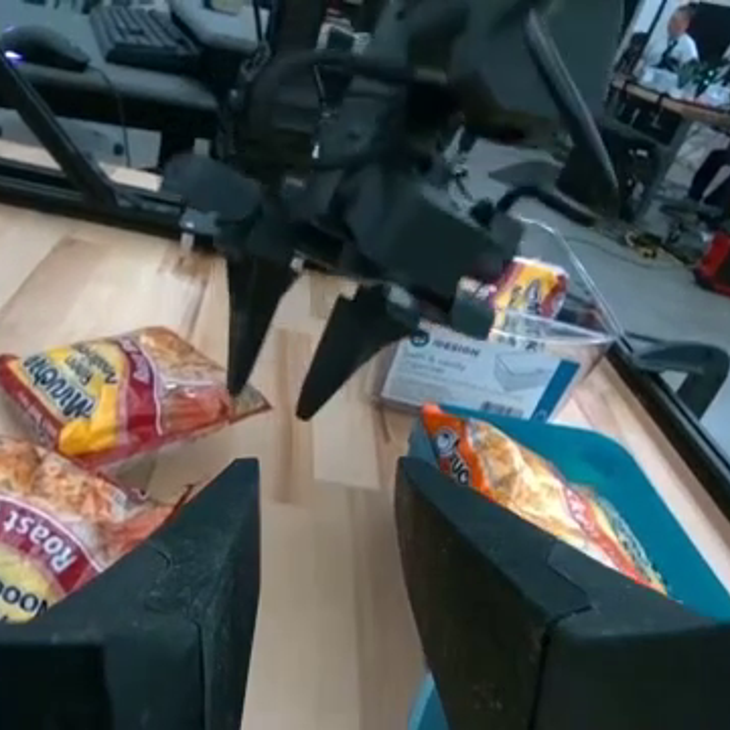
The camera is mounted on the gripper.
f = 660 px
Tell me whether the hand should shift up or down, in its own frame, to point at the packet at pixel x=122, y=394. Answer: down
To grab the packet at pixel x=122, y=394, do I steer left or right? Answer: left
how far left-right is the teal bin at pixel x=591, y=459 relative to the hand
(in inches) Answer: right by 6.6 inches
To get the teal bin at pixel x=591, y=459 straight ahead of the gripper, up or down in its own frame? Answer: down
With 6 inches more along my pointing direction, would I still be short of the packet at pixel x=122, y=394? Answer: yes
